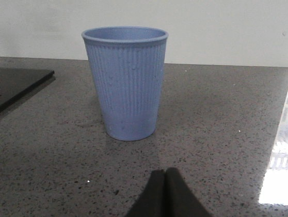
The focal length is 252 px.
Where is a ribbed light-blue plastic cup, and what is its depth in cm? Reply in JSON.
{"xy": [127, 83], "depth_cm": 23.3}
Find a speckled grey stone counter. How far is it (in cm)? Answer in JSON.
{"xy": [222, 150], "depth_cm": 26.2}
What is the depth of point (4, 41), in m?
0.55
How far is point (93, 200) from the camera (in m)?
0.20
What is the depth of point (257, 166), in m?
0.24
